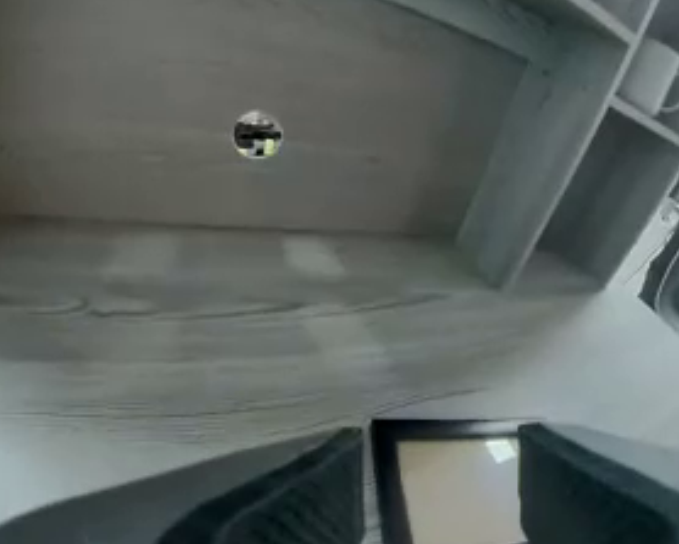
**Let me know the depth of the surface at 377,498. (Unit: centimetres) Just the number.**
22.4

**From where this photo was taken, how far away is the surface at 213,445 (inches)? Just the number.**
9.5

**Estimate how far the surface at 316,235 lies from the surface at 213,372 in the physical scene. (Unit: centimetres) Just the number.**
22.6

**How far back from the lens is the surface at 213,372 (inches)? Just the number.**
11.3

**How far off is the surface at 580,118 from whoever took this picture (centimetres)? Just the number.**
31.5

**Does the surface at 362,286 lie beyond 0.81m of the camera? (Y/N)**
N

